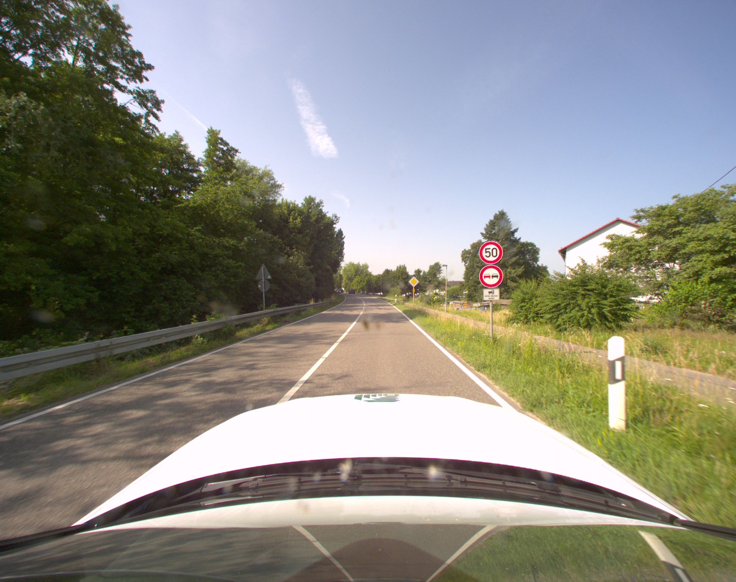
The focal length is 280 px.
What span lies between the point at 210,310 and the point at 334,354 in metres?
13.3

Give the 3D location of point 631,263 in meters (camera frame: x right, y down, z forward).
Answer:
(11.00, -1.09, 11.72)

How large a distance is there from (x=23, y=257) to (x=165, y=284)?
504 centimetres

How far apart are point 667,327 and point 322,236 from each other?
40.9 m

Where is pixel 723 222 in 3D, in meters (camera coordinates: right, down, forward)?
(11.95, -2.24, 9.41)

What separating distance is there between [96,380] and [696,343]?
13.4m

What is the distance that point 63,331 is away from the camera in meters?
12.5

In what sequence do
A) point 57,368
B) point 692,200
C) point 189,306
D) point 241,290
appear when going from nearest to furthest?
point 57,368
point 692,200
point 189,306
point 241,290

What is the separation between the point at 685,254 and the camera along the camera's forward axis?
9982 mm

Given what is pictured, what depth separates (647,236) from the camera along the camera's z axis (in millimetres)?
12440

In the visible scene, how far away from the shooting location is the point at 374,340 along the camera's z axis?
9.00 m

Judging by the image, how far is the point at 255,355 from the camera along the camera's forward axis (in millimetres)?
7007

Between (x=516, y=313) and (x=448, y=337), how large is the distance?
8016mm

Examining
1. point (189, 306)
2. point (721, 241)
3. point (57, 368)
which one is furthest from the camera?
point (189, 306)

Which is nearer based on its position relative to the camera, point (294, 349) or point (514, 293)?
point (294, 349)

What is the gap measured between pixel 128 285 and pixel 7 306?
12.9ft

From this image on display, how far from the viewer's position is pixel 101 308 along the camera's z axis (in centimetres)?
1337

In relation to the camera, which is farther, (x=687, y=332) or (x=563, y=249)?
(x=563, y=249)

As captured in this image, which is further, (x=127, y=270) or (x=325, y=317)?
(x=325, y=317)

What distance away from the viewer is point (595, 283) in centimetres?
1122

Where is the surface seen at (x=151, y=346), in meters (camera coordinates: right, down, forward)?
(-4.91, 1.24, 6.10)

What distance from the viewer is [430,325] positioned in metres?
11.5

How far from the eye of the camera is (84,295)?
12.0 metres
